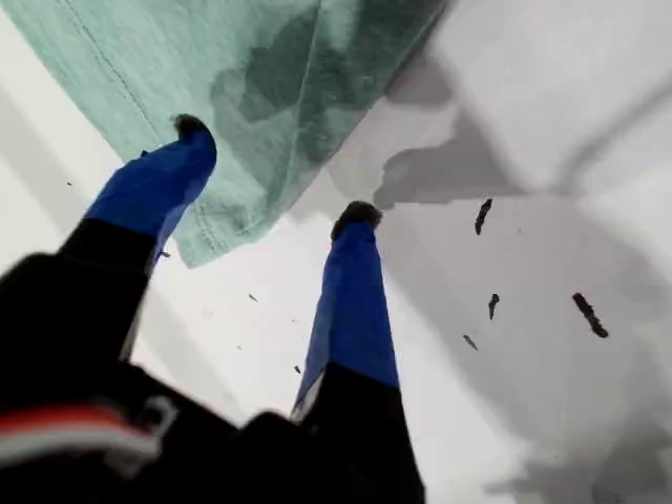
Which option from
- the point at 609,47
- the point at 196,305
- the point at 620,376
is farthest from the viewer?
the point at 196,305

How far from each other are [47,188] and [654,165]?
0.746ft

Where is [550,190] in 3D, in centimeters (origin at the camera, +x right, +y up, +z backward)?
(5.8, 1.6, -13.7)

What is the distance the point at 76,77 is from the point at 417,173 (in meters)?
0.13

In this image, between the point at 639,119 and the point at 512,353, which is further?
the point at 512,353

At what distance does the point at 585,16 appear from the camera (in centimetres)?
11.5

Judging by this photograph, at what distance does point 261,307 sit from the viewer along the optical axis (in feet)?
0.69

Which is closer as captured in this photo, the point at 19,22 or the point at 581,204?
the point at 581,204

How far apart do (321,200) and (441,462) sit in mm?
124

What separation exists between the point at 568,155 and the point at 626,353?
0.06 metres

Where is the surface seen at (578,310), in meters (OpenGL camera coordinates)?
(0.072, -0.017, -0.151)

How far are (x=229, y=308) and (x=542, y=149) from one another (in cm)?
14.1

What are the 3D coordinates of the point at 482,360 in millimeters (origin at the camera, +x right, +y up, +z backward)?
(51, -37, -177)

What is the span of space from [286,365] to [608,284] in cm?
13.3

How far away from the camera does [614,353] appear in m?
0.15

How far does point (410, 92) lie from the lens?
139mm

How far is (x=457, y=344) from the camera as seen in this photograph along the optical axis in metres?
0.18

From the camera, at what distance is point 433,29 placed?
0.13m

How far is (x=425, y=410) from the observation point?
0.663 feet

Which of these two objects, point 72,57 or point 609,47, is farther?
point 72,57

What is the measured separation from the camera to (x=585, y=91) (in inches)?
4.80

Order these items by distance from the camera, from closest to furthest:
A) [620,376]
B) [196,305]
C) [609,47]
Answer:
1. [609,47]
2. [620,376]
3. [196,305]

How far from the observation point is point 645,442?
0.17 m
